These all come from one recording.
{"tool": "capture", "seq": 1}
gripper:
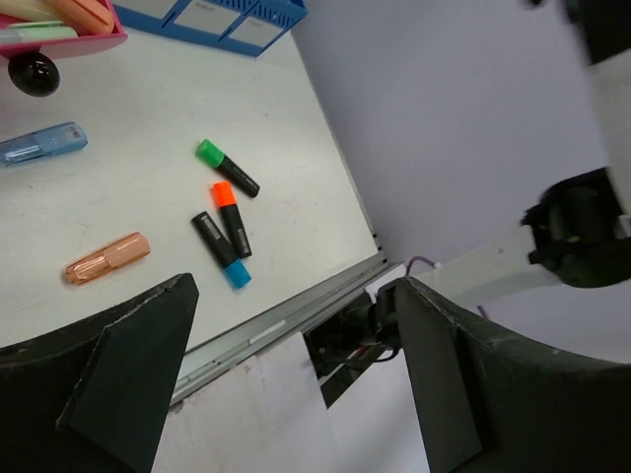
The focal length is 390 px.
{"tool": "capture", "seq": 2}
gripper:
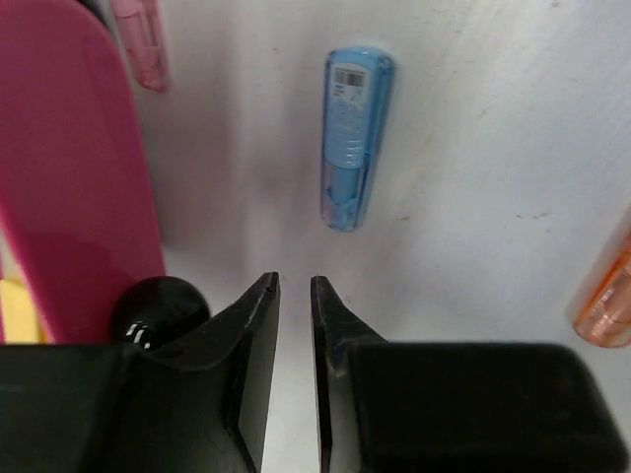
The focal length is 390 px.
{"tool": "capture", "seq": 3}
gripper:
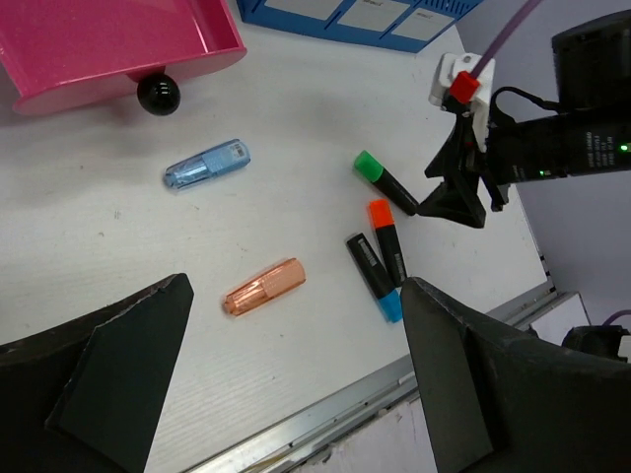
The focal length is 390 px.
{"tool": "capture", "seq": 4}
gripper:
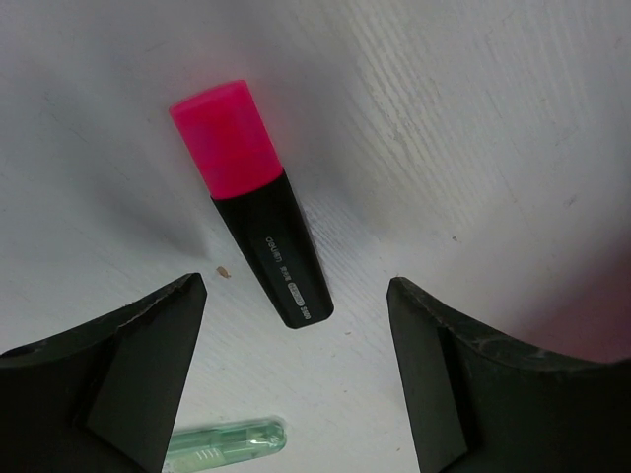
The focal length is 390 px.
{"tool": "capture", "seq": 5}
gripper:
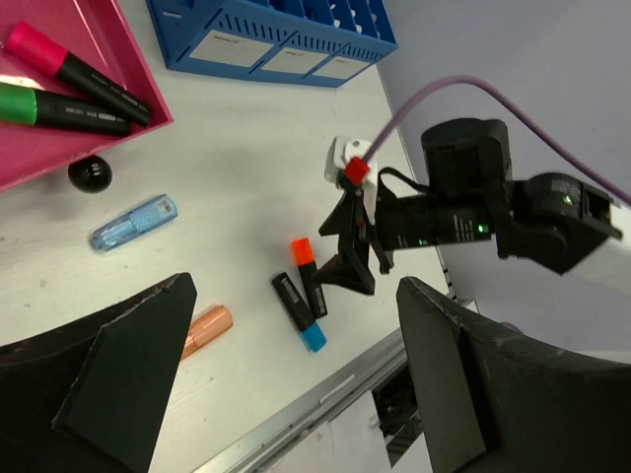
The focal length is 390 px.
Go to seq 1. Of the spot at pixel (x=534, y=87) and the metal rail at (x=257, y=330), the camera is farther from the spot at pixel (x=534, y=87).
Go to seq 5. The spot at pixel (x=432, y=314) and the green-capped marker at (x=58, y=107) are 306 mm apart.
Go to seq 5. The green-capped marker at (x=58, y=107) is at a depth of 285 mm.
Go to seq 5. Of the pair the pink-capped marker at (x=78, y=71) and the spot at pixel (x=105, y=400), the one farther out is the pink-capped marker at (x=78, y=71).
